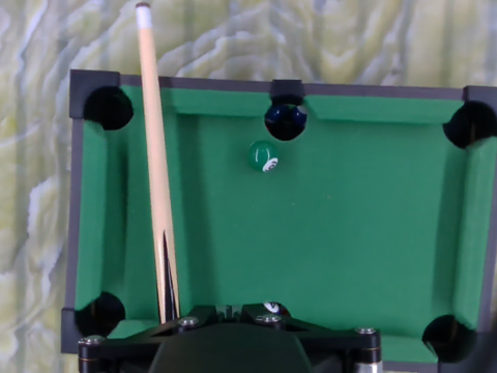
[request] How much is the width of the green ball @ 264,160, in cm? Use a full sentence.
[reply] The green ball @ 264,160 is roughly 2.3 cm across.
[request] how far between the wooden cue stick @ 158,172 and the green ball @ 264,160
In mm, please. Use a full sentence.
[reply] The segment joining the wooden cue stick @ 158,172 and the green ball @ 264,160 has a length of 84 mm.
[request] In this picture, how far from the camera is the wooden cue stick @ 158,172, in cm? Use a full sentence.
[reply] The estimated depth of the wooden cue stick @ 158,172 from the camera is 36.8 cm.
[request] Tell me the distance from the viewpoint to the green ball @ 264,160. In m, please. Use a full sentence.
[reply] Seen from the camera, the green ball @ 264,160 lies at a depth of 0.372 m.
